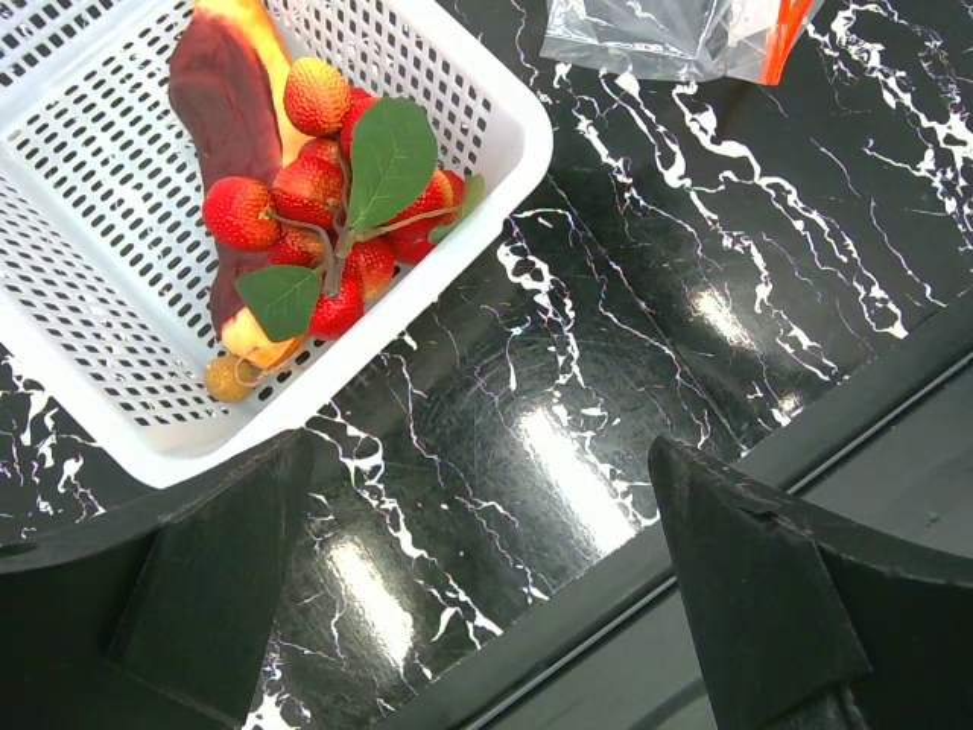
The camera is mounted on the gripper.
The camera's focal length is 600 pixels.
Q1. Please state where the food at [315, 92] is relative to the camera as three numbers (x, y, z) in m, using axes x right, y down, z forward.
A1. [-0.088, -0.142, 0.300]

